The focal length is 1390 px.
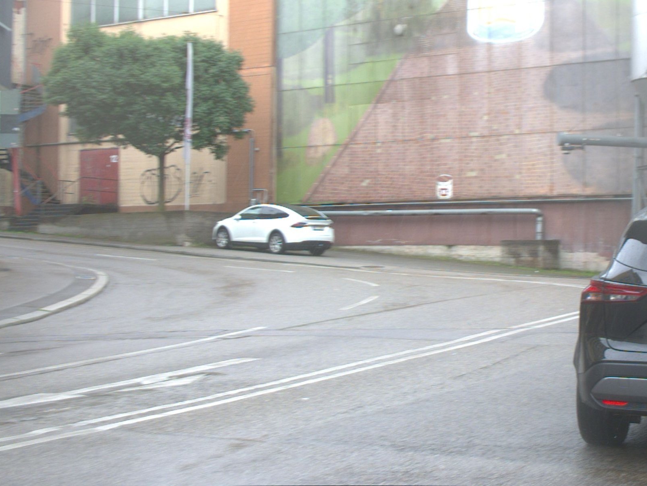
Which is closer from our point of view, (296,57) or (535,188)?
(535,188)

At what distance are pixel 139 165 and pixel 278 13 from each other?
9809 mm

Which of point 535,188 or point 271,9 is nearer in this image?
point 535,188

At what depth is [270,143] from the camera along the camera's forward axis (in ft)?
185

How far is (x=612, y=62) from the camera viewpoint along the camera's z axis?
47.4 metres

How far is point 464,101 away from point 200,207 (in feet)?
34.3

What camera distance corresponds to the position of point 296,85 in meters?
56.0

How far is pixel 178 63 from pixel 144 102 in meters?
1.99

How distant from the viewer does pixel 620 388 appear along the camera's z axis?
310 inches

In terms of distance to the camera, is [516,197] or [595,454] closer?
[595,454]

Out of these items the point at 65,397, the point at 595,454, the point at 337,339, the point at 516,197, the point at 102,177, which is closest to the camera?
the point at 595,454

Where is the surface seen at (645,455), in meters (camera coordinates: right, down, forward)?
(1.86, 1.22, 7.97)

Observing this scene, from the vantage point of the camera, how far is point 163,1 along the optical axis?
199 ft

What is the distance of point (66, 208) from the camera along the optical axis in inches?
2342

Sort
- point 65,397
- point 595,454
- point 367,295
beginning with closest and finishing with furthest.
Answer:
point 595,454 < point 65,397 < point 367,295

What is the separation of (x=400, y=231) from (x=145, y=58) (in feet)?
37.5

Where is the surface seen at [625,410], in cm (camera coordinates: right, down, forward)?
(173, 95, 790)

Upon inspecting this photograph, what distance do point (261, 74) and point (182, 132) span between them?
22.8 ft

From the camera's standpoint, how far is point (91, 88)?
5161 centimetres

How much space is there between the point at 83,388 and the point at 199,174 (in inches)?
1834

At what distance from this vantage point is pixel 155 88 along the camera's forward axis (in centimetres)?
5039

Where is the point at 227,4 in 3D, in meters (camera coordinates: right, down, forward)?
(-4.04, -9.92, 58.08)

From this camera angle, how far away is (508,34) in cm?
4995
